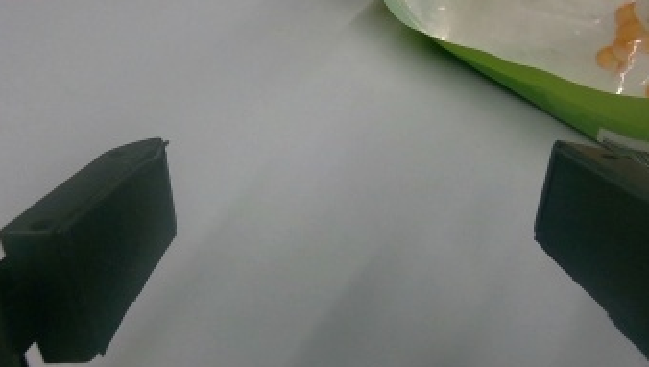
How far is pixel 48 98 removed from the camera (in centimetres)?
22.9

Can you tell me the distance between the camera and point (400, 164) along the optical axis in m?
0.17

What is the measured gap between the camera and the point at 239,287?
147mm

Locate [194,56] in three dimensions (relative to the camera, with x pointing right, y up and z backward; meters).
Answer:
(-0.072, 0.070, -0.230)

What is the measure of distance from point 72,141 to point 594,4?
0.762 ft

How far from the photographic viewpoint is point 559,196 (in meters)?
0.09

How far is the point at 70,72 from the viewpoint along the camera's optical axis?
0.24 m

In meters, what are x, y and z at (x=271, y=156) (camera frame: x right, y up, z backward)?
(-0.023, 0.012, -0.180)

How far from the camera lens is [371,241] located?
0.15 metres

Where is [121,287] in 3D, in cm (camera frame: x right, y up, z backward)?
(-3.7, -1.9, -7.5)

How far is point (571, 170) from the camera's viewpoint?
83 mm

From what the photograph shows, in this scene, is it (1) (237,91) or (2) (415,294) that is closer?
(2) (415,294)

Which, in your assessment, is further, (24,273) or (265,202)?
(265,202)

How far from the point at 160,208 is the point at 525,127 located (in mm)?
145

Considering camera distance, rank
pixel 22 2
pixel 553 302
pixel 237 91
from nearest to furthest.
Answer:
pixel 553 302
pixel 237 91
pixel 22 2

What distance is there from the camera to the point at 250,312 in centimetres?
14.1

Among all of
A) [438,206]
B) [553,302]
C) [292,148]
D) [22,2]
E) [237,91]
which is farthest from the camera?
[22,2]

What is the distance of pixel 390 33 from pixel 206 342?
0.558ft

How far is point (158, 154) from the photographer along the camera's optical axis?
0.288 ft

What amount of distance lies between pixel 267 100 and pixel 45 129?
0.387ft

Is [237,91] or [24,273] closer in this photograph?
[24,273]

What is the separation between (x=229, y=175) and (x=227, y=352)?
7.2cm

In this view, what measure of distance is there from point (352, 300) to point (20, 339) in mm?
95
